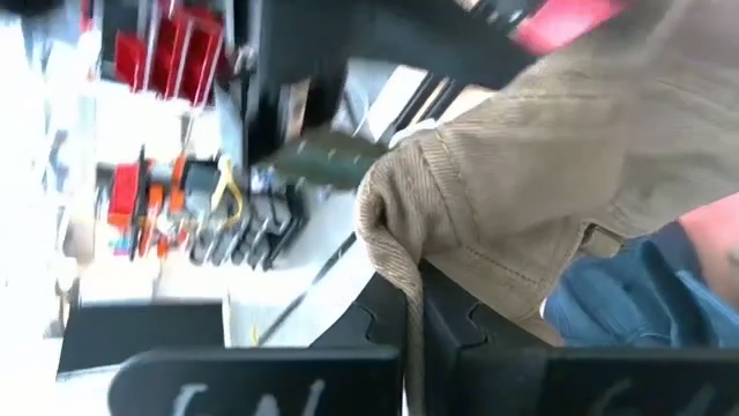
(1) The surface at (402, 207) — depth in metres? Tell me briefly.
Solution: 0.10 meters from the camera.
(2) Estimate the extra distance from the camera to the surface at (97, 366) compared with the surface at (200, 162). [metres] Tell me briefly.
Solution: Estimated 1.38 meters.
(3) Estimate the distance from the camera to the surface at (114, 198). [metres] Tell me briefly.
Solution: 2.47 meters.
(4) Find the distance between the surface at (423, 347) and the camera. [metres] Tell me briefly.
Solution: Roughly 0.08 meters.
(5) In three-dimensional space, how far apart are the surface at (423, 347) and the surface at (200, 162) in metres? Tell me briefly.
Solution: Approximately 2.68 meters.
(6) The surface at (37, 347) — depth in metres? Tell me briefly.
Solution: Somewhere near 3.73 meters.
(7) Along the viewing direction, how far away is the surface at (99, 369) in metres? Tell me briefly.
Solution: Looks like 3.86 meters.
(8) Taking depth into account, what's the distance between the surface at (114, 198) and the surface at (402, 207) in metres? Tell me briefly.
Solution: ~2.93 meters
